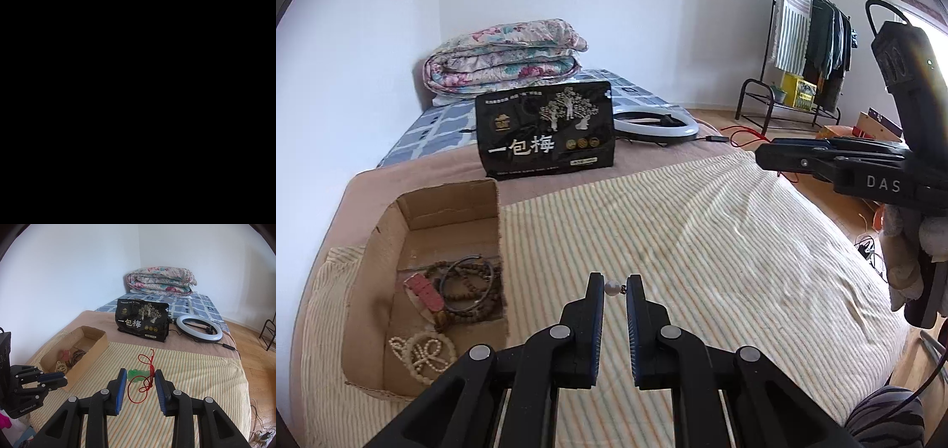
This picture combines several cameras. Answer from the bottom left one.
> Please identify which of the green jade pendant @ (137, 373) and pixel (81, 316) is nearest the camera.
The green jade pendant @ (137, 373).
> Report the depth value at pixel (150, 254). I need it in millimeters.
1241 millimeters.
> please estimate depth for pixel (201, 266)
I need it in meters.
1.063 meters.
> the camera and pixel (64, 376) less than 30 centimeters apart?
Yes.
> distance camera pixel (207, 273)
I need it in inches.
42.6 inches.
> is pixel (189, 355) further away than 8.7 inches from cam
Yes.
